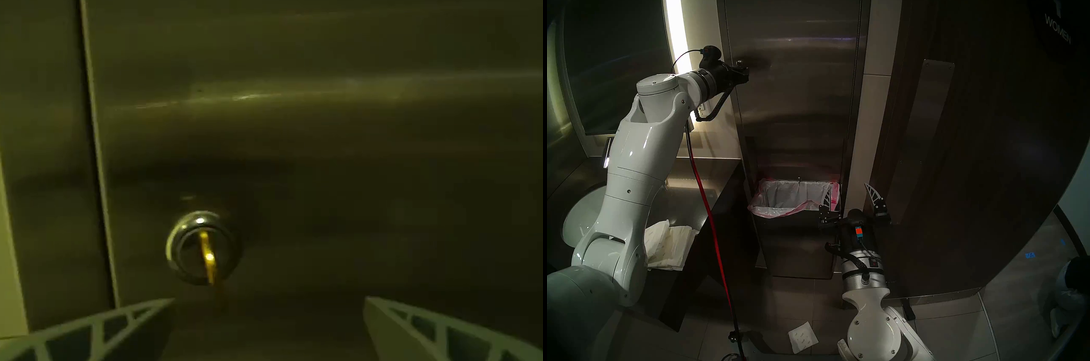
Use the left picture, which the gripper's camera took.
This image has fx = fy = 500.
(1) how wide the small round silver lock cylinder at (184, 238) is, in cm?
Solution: 2.1 cm.
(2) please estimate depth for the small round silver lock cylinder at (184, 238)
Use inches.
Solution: 5.5 in.
